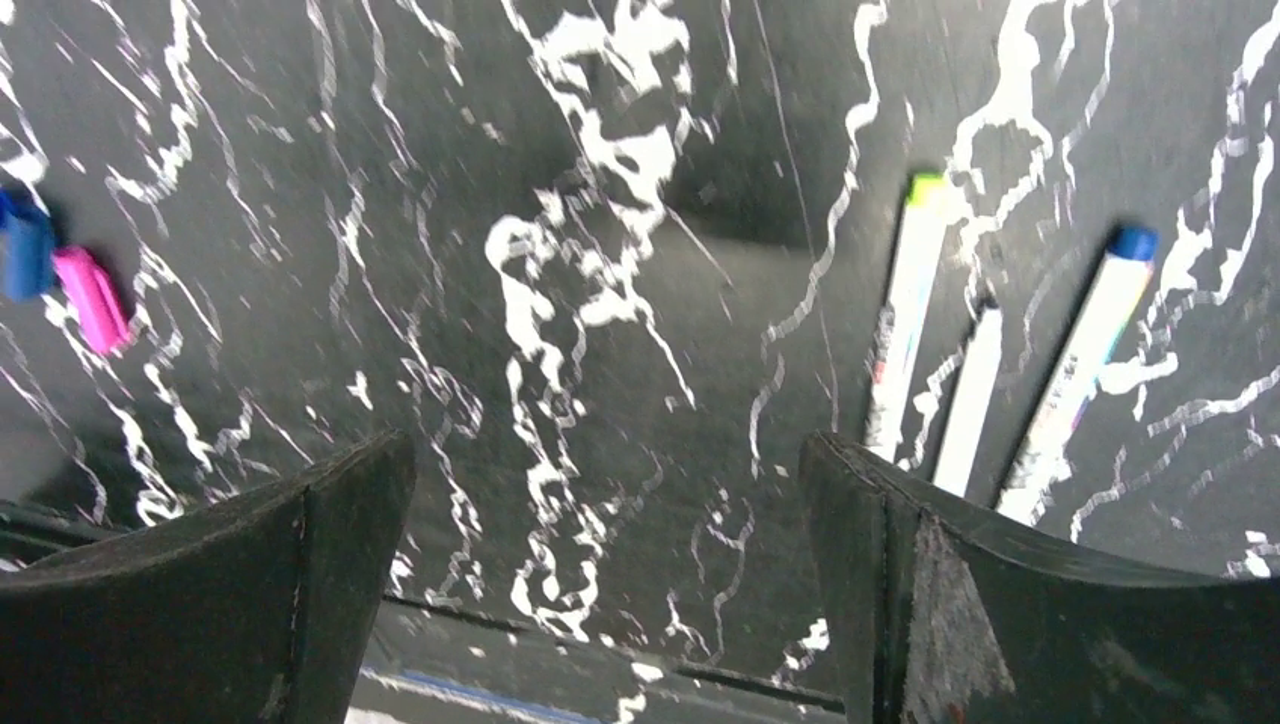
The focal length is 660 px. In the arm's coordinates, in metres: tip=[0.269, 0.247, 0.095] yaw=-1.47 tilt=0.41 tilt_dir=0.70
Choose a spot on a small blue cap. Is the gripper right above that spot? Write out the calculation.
Small blue cap: at (1135, 242)
Spot straight below the gripper: (668, 297)
Offset right in the picture ≈ 0.129 m
Offset up in the picture ≈ 0.031 m
Picture right, in the arm's axes = (cos(yaw), sin(yaw)) = (cos(-1.47), sin(-1.47)) = (0.101, -0.995)
Picture up, in the arm's axes = (-sin(yaw), cos(yaw)) = (0.995, 0.101)
Move = offset right × picture right + offset up × picture up = 0.129 × (0.101, -0.995) + 0.031 × (0.995, 0.101) = (0.044, -0.125) m
Target = tip + move = (0.269, 0.247) + (0.044, -0.125) = (0.313, 0.122) m
Length of the move = √(0.044² + (-0.125)²) = 0.133 m
Lined up (within 0.02 m)? 0.133 ≥ 0.02, so no
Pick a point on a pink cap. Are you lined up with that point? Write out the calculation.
Pink cap: at (86, 282)
Spot straight below the gripper: (668, 297)
Offset right in the picture ≈ -0.226 m
Offset up in the picture ≈ -0.011 m, ignoring height (the point only appears above the landing spot because of the viewpoint)
Picture right, in the arm's axes = (cos(yaw), sin(yaw)) = (cos(-1.47), sin(-1.47)) = (0.101, -0.995)
Picture up, in the arm's axes = (-sin(yaw), cos(yaw)) = (0.995, 0.101)
Move = offset right × picture right + offset up × picture up = -0.226 × (0.101, -0.995) + (-0.011) × (0.995, 0.101) = (-0.034, 0.224) m
Target = tip + move = (0.269, 0.247) + (-0.034, 0.224) = (0.235, 0.471) m
Length of the move = √((-0.034)² + 0.224²) = 0.227 m
Lined up (within 0.02 m)? 0.227 ≥ 0.02, so no
